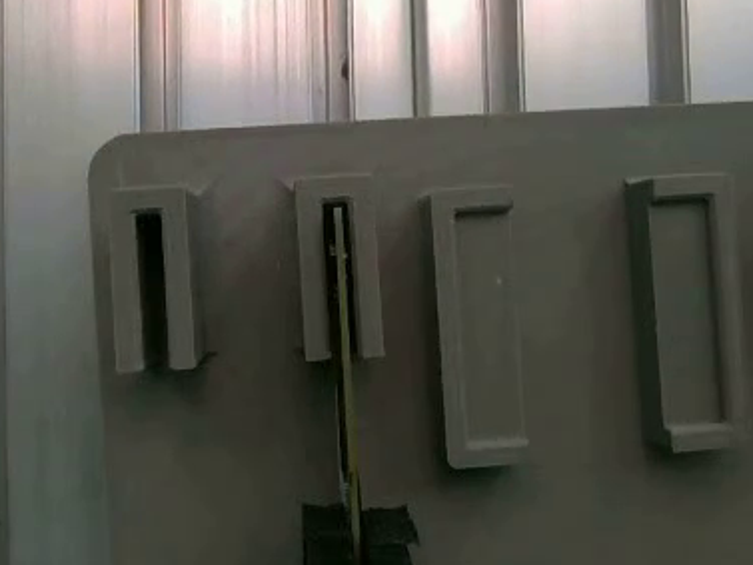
the grey holder block at x=686, y=272 size along longest axis	5.8 cm
object width the grey holder block at x=686, y=272	2.1 cm
depth at the grey plastic holder plate at x=712, y=544	17.5 cm
